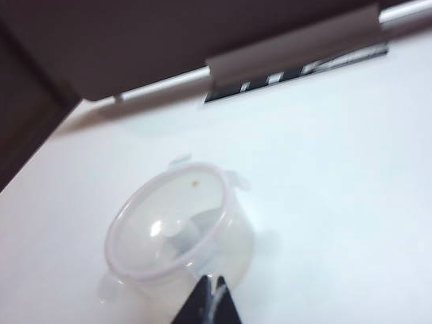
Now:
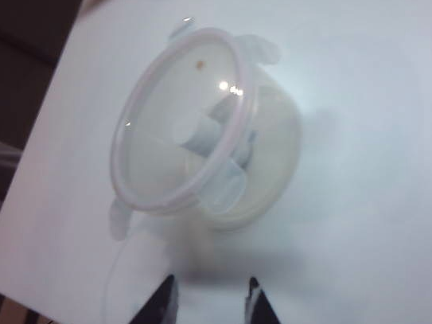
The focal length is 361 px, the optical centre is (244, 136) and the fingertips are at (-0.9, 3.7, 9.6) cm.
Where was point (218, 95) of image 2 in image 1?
[203, 206]
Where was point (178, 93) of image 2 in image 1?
[172, 201]
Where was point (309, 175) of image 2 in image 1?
[258, 274]
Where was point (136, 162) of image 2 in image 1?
[125, 246]
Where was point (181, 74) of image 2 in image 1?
[178, 187]
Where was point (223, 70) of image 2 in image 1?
[212, 190]
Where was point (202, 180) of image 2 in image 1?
[188, 260]
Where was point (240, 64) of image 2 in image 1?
[226, 188]
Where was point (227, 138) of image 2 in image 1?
[212, 233]
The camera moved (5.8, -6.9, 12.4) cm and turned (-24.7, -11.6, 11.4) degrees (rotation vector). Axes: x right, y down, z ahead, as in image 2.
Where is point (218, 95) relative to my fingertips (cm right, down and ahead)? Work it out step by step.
Same point in image 1: (203, 206)
Lens distortion: small
Without the rotation = (203, 206) rotated by (24.7, 11.6, -11.4) degrees = (276, 48)
Shift in x = 276 - 218 = 58 px
Pixels from centre = 276 - 244 = 32 px
Depth = (focal length × move right - pixels from centre × move ahead) / shift = (361 × 5.8 - 32 × 12.4) / 58 = (2093.8 - 396.8) / 58 = 1697 / 58 = 29.3 cm
Right of the camera = (x - centre x) × depth / focal length = (218 - 244) × 29.3 / 361 = -2.1 cm
Down from the camera = (y - centre y) × depth / focal length = (95 - 136) × 29.3 / 361 = -3.3 cm
From the fingertips = (right, down, depth) - fingertips = (-2.1, -3.3, 29.3) - (-0.9, 3.7, 9.6) = (-1.2, -7.0, 19.7) cm
Is that point where the fingertips would close? no
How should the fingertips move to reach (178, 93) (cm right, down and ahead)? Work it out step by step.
Same point in image 1: (172, 201)
Lens distortion: small
Without the rotation = (172, 201) rotated by (24.7, 11.6, -11.4) degrees = (245, 49)
Shift in x = 245 - 178 = 67 px
Pixels from centre = 245 - 244 = 1 px
Depth = (focal length × move right - pixels from centre × move ahead) / shift = (361 × 5.8 - 1 × 12.4) / 67 = (2093.8 - 12.4) / 67 = 2081.4 / 67 = 31.1 cm
Right of the camera = (x - centre x) × depth / focal length = (178 - 244) × 31.1 / 361 = -5.7 cm
Down from the camera = (y - centre y) × depth / focal length = (93 - 136) × 31.1 / 361 = -3.7 cm
From the fingertips = (right, down, depth) - fingertips = (-5.7, -3.7, 31.1) - (-0.9, 3.7, 9.6) = (-4.8, -7.4, 21.5) cm
Is that point where the fingertips would close? no
